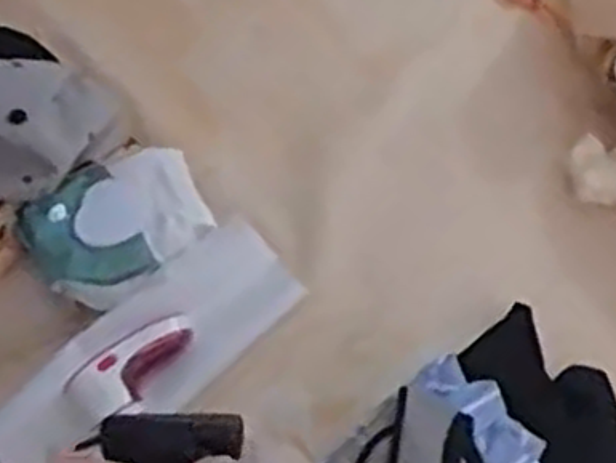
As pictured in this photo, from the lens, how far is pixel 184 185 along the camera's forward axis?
1136 millimetres

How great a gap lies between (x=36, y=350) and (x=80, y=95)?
0.257 meters

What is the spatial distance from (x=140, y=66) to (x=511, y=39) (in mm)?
435

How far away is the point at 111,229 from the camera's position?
1113 mm

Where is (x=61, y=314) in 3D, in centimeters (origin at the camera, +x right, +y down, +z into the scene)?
(-24.4, 8.3, 109.9)

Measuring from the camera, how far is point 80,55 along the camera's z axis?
1.295 m

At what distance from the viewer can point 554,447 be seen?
1.009m

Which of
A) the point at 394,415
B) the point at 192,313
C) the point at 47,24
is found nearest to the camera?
the point at 394,415

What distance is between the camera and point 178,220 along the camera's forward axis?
1.123 m

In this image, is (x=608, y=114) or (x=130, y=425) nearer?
(x=130, y=425)

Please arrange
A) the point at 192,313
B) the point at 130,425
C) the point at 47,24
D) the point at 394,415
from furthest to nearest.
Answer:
the point at 47,24 → the point at 192,313 → the point at 394,415 → the point at 130,425

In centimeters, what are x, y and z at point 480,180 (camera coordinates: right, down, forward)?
(18.9, -5.6, 119.7)

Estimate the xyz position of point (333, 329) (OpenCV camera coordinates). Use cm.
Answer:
(2.5, 9.5, 106.9)

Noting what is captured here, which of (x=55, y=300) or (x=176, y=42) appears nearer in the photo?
(x=55, y=300)

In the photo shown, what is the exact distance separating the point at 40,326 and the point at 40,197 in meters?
0.127

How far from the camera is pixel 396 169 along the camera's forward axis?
124.6cm

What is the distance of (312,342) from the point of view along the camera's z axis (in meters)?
1.074

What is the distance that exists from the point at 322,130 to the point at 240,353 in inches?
12.53

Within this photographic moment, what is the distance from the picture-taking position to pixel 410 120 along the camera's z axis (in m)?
1.268

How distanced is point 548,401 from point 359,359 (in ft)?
0.603

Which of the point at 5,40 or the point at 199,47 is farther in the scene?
the point at 199,47

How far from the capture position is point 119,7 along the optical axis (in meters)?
1.309

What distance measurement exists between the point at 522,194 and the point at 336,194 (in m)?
0.214
